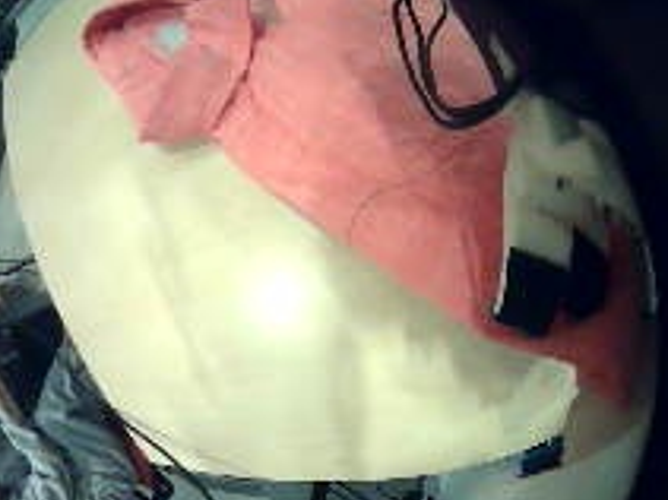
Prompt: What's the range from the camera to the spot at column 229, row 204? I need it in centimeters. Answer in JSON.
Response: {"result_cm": 13.7}

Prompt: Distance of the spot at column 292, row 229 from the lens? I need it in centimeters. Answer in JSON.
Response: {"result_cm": 13.7}

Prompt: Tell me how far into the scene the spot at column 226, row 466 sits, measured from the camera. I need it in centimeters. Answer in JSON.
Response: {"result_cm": 15.8}

